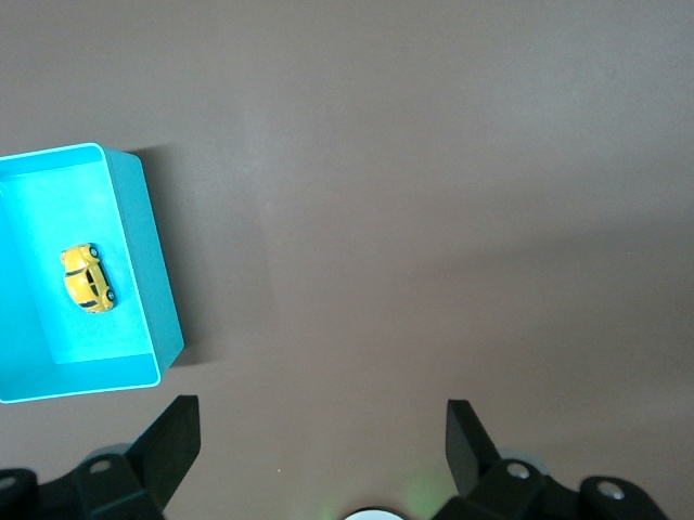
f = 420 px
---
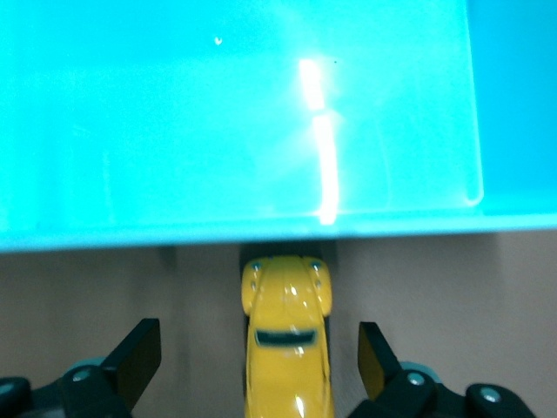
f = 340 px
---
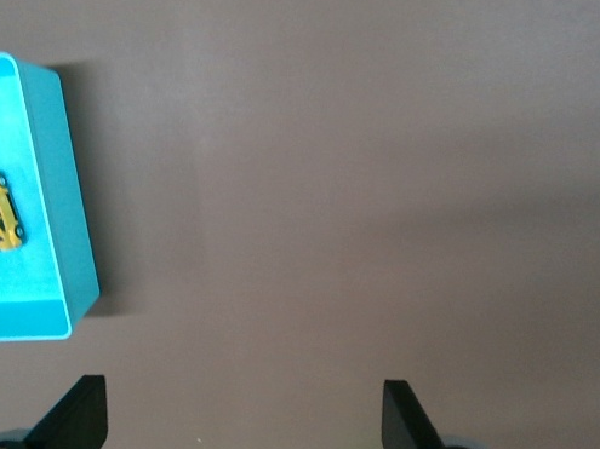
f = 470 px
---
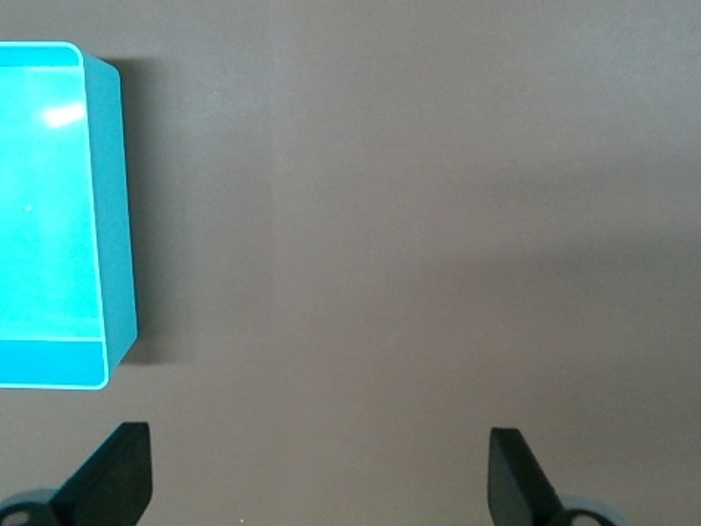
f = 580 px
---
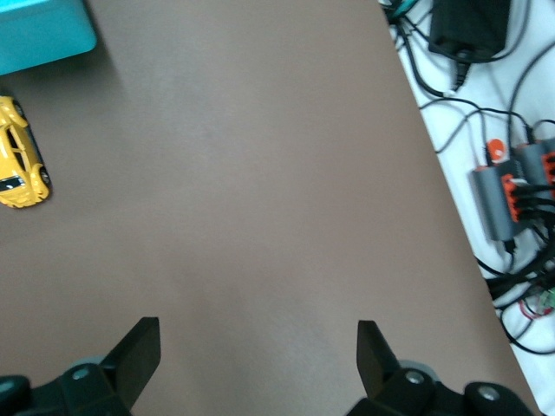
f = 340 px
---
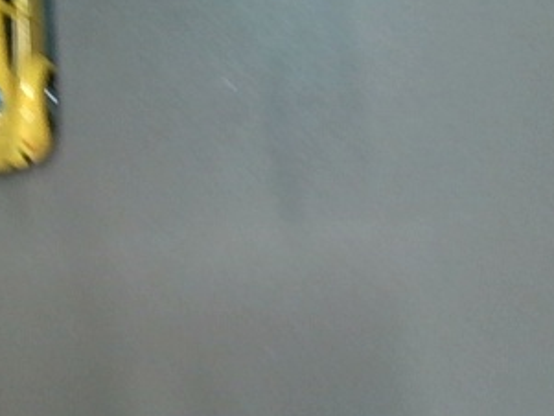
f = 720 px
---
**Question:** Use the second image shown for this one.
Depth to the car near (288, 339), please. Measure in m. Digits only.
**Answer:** 0.16

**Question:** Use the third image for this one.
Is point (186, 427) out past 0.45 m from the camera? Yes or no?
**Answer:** Yes

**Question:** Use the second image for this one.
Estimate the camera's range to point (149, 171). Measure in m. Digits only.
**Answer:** 0.20

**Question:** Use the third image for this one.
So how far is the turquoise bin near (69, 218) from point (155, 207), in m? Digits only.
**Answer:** 0.10

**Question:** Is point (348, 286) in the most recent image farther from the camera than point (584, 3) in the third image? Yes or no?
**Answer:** No

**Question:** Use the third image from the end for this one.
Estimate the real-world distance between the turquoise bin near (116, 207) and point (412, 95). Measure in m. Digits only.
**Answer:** 0.32

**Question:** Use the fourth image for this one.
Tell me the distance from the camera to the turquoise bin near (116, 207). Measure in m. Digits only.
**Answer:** 0.58

